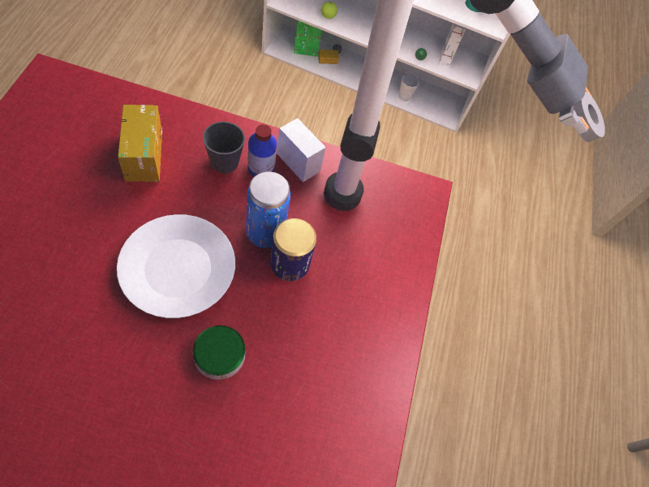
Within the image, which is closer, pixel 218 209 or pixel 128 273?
pixel 128 273

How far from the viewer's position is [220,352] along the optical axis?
2.910 ft

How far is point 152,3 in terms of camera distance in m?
2.273

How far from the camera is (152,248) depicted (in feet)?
3.247

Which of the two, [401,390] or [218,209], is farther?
[218,209]

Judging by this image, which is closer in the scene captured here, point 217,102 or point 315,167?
point 315,167

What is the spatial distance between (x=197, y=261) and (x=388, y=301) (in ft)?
1.178

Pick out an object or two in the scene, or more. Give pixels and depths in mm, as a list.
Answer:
- can (219,352): 887 mm
- box (300,149): 1049 mm
- plate (176,266): 981 mm
- bottle (261,151): 1029 mm

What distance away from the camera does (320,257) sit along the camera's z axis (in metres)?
1.036

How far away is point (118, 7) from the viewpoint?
2.234 meters

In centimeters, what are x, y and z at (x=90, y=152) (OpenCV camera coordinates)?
(-46.3, -17.9, 107.4)

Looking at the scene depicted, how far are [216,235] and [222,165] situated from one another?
0.150 metres

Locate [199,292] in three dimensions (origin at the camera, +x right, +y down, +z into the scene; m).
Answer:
(-0.222, 0.087, 0.961)

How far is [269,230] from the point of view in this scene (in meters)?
0.964

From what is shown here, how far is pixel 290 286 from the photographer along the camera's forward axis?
0.999 m

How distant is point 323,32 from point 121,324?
5.642 ft

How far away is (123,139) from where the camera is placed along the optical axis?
1.007 metres

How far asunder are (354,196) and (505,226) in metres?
1.097
